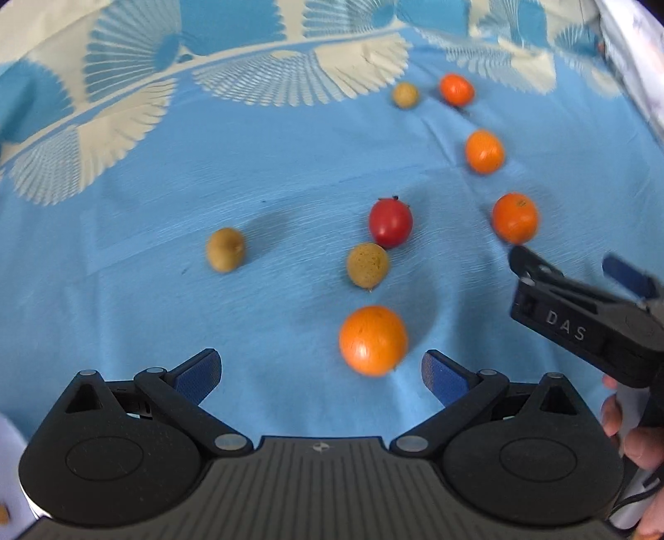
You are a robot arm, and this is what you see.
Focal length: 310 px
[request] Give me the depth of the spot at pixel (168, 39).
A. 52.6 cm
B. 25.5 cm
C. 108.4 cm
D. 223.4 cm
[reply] B. 25.5 cm
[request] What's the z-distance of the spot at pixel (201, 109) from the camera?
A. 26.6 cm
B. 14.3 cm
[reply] A. 26.6 cm
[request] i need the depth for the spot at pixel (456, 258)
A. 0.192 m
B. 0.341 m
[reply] A. 0.192 m
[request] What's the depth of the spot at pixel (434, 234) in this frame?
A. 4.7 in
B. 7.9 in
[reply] B. 7.9 in
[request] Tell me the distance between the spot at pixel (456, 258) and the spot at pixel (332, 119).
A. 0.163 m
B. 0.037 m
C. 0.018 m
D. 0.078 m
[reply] A. 0.163 m
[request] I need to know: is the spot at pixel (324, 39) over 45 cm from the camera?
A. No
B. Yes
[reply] A. No
